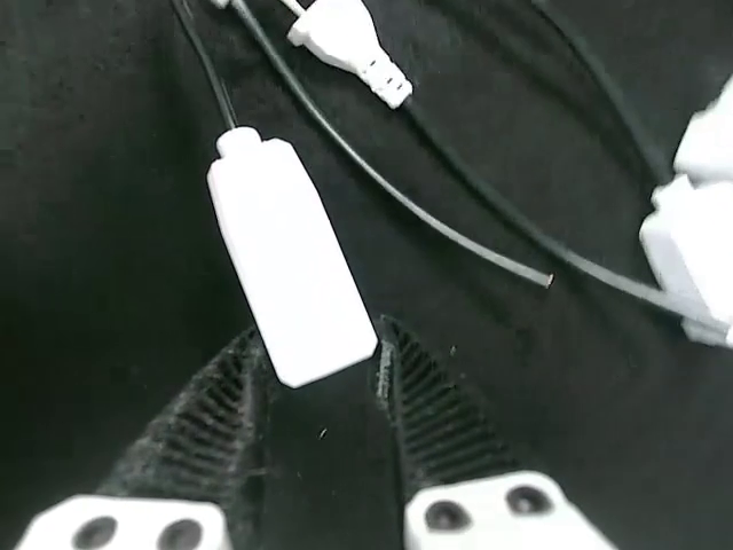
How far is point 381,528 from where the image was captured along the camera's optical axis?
172 millimetres

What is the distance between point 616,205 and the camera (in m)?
0.19

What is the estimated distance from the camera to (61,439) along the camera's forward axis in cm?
15.1

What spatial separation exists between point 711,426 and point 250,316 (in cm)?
17.6

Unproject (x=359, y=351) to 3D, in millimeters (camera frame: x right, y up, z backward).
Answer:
(0, -18, -111)

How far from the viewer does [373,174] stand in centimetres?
16.7

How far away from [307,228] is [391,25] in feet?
0.30

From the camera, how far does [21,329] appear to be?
14.8cm

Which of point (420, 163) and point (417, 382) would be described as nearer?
point (417, 382)

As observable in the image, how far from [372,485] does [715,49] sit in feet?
0.66

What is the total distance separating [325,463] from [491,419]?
90 mm

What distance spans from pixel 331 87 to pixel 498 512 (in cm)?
13.3

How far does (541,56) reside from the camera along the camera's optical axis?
179 mm

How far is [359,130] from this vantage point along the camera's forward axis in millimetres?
167

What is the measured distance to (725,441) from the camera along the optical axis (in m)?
0.20

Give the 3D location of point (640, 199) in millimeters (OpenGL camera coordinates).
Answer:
(101, 24, -188)

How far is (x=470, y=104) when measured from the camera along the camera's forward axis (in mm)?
174

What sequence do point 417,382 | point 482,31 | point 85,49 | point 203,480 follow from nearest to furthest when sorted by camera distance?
point 203,480 < point 417,382 < point 85,49 < point 482,31

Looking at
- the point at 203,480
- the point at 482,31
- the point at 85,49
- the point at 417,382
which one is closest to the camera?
the point at 203,480

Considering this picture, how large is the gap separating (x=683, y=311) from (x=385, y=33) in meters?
0.14

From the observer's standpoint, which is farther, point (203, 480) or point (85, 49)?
point (85, 49)

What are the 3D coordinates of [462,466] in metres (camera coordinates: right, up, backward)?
(0.016, -0.032, -0.084)

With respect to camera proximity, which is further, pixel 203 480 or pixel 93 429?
pixel 93 429
